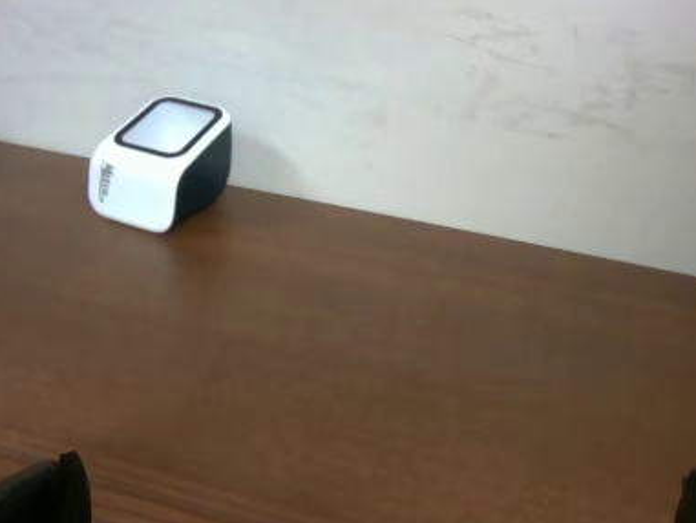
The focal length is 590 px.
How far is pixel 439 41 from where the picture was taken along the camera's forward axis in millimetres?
554

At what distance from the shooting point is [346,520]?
0.291 m

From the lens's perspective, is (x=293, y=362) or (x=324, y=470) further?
(x=293, y=362)

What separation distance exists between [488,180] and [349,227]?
0.150 metres

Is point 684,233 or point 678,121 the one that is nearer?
point 678,121

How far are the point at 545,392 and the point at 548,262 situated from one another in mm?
214

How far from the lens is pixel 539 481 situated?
0.329 metres

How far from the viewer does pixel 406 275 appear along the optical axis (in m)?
0.524

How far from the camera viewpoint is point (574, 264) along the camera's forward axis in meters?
0.592

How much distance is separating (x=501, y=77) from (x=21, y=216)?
17.84 inches

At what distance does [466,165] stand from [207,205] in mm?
260

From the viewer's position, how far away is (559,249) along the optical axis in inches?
24.25

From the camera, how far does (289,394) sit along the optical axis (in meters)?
0.368

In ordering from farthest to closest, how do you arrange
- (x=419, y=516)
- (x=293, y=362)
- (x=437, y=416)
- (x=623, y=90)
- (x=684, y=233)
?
(x=684, y=233), (x=623, y=90), (x=293, y=362), (x=437, y=416), (x=419, y=516)

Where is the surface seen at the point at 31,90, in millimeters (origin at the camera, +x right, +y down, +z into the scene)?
(-341, -184, 655)

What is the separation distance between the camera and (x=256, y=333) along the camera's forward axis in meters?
0.421

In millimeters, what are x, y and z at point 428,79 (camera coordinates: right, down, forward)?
(77, -173, 571)

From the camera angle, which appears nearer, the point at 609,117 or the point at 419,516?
the point at 419,516

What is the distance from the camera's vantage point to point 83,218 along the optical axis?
54.3cm

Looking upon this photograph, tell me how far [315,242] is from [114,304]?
7.65 inches

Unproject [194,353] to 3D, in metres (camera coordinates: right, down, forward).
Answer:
(-0.101, 0.061, 0.392)

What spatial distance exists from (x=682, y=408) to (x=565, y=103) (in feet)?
0.971

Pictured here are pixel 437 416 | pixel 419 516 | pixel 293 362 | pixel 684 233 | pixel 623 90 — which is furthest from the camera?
pixel 684 233
